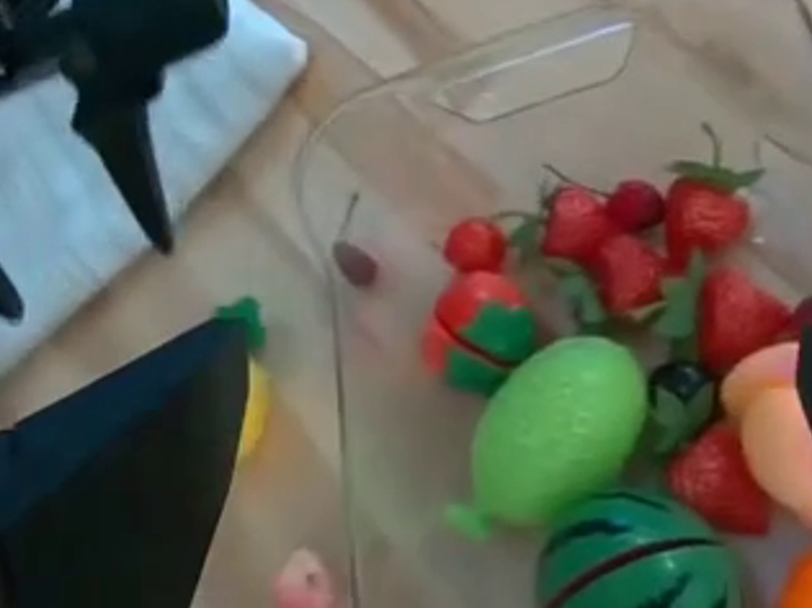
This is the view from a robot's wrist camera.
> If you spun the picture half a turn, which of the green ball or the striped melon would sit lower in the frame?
the green ball
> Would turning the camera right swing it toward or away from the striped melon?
toward
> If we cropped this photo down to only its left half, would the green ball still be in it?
no
